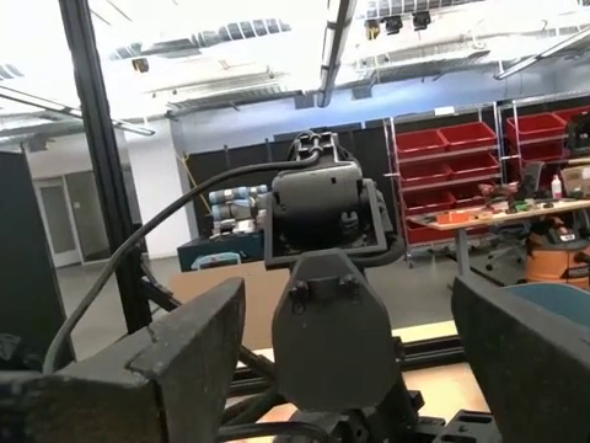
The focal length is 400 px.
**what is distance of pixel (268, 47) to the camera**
166.1 in

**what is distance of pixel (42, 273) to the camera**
119.8 in

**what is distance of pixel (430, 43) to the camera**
179.2 in

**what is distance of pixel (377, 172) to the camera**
175.2 in

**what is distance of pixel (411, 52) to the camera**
184.6 in

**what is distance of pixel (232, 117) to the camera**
202.5 in

